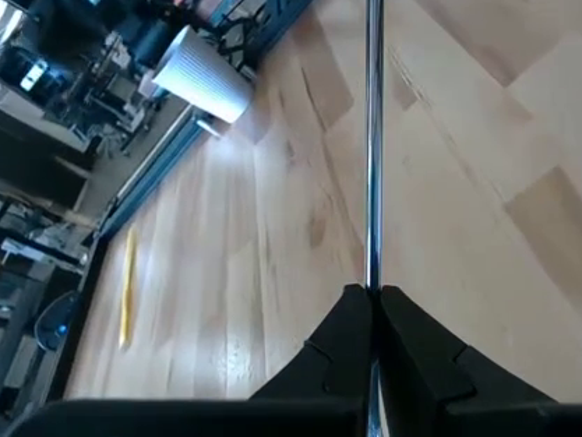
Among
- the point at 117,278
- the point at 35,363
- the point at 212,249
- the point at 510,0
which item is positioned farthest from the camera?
the point at 35,363

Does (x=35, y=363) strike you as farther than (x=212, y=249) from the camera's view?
Yes

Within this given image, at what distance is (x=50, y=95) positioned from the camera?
506mm

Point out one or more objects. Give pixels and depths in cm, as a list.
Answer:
- yellow stick (127, 288): 67.5 cm
- white paper cup (203, 80): 59.6 cm

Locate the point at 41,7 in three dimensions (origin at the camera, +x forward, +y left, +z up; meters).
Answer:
(0.471, 0.241, 0.205)

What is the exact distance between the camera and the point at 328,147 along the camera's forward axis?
40.3 cm

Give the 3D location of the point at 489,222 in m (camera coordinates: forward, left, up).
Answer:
(0.232, -0.106, -0.002)

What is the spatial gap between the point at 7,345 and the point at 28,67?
3.803 meters

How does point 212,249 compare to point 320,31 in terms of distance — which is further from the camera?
point 320,31

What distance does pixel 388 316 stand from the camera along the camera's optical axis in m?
0.087

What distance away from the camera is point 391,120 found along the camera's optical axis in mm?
349

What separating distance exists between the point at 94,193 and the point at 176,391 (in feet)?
16.570

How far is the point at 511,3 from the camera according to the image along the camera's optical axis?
303 mm

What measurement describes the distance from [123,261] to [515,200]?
0.666m

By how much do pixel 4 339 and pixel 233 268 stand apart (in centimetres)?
390.6

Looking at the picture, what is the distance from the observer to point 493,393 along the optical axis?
5.7 cm

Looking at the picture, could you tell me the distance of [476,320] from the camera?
8.32 inches

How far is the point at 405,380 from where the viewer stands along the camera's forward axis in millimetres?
74
